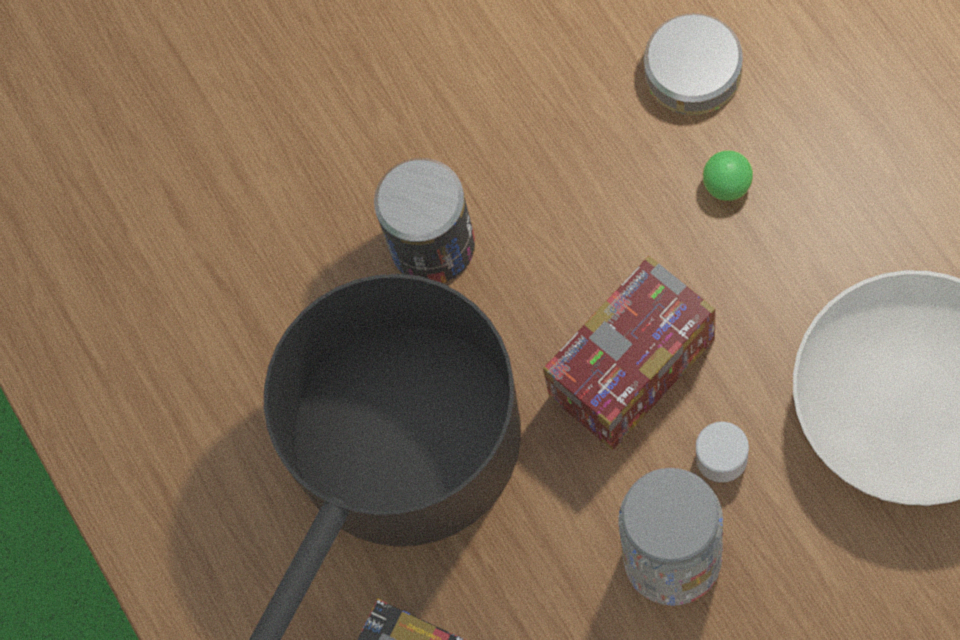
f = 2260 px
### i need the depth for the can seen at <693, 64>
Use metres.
Around 1.94 m.

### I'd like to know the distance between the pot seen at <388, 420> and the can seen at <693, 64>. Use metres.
Around 0.40 m.

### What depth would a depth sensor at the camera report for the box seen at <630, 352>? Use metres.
Around 1.82 m.

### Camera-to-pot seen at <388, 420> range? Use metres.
Around 1.89 m.

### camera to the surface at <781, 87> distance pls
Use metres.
Around 1.97 m.

